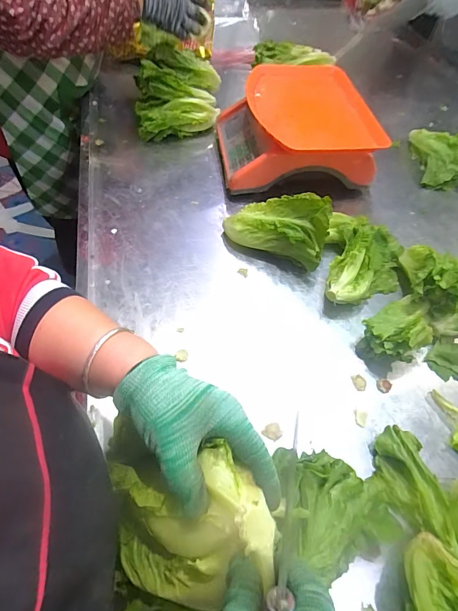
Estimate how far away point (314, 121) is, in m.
0.663
